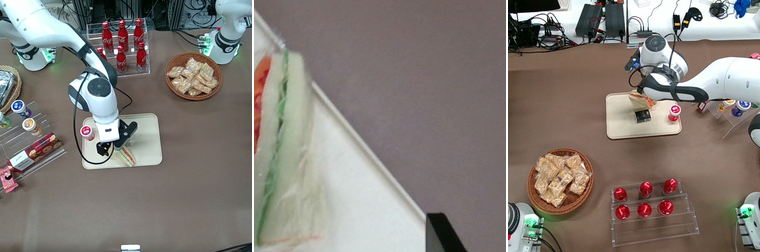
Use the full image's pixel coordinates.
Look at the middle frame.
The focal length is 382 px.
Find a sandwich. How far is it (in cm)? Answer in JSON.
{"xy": [263, 159], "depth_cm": 27.4}
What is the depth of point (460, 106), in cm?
33.8
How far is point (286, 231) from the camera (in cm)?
27.5
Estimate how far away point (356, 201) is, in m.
0.32
